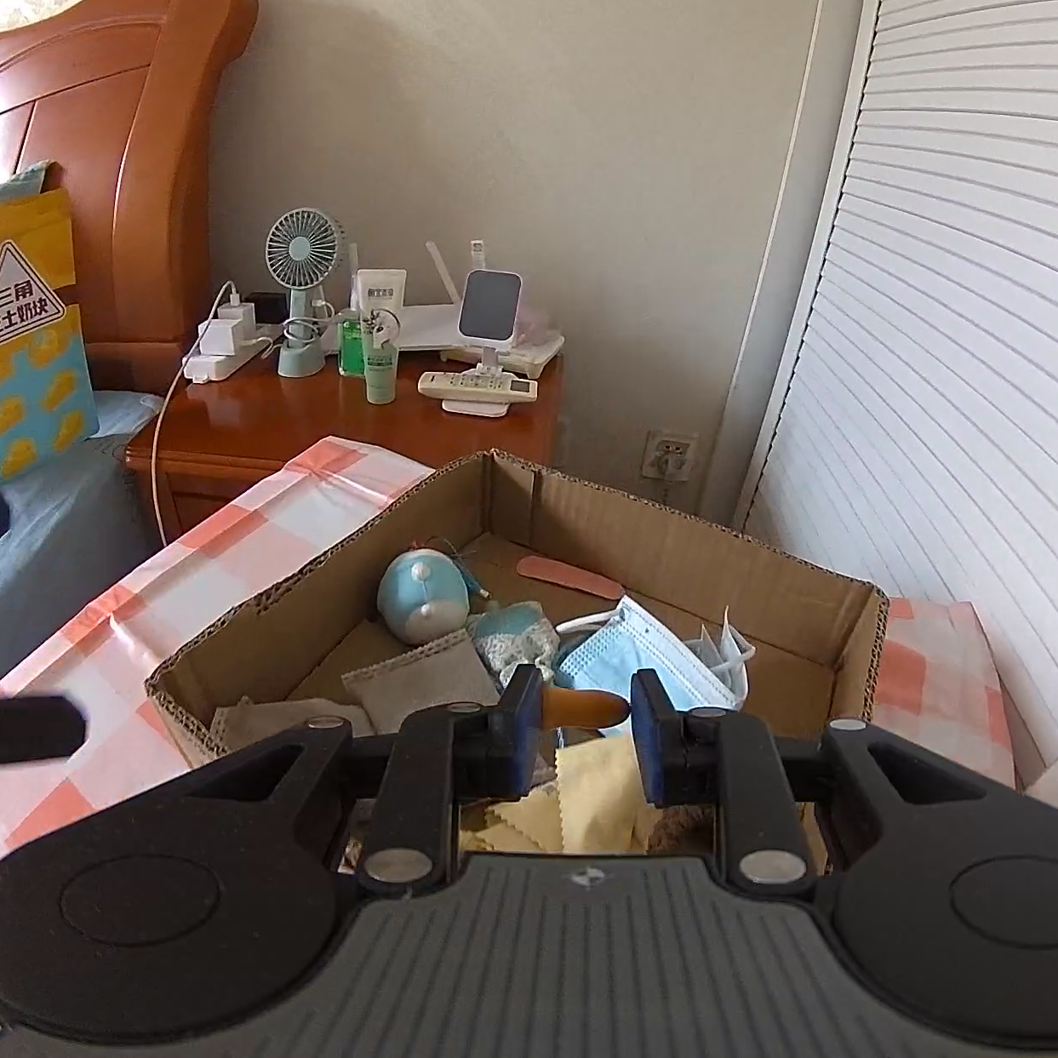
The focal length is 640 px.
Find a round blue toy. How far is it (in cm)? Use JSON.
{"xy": [421, 595], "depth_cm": 29.9}
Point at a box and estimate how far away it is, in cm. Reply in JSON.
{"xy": [814, 626], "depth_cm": 34.6}
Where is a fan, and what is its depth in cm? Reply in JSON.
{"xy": [303, 241], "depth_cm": 66.0}
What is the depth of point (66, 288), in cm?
49.0
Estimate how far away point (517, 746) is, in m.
0.10
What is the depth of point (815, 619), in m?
0.34
